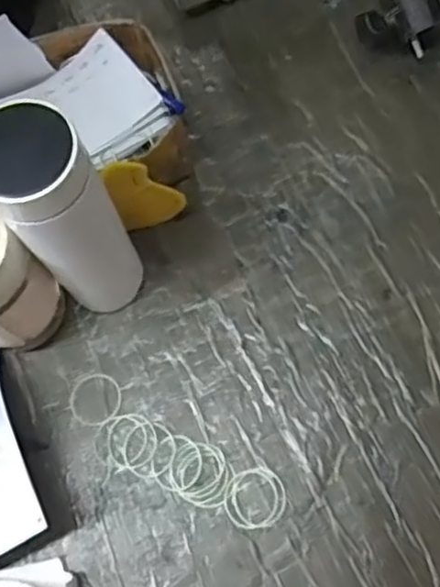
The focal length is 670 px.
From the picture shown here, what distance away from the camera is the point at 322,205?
58.9cm

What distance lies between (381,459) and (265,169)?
267 millimetres

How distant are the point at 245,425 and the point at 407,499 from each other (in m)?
0.13

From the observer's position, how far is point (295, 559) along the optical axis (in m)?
0.51

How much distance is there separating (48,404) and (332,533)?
0.803ft

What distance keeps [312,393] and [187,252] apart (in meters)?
0.16

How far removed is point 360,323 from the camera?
557mm

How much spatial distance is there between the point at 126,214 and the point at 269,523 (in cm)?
26.0

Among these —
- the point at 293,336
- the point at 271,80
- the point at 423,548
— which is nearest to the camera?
the point at 423,548

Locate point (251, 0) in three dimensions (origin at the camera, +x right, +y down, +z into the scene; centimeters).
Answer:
(3.2, -29.4, 65.2)

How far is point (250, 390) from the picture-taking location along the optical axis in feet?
1.80

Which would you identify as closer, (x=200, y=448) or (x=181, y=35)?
(x=200, y=448)

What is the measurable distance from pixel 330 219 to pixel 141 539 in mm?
301

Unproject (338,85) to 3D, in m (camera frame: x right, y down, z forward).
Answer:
(0.113, -0.198, 0.623)

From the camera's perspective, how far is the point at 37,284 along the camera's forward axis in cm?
49.4

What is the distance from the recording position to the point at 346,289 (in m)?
0.56

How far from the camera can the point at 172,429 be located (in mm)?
543

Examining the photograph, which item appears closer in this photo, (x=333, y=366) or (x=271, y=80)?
(x=333, y=366)

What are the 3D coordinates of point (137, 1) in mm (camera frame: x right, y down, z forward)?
(-84, -296, 661)

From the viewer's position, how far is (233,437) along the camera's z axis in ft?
1.76

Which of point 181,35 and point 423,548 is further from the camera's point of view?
point 181,35

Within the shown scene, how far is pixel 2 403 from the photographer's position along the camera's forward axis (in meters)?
0.50

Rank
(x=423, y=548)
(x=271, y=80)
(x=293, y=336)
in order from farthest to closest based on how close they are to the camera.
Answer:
(x=271, y=80) → (x=293, y=336) → (x=423, y=548)
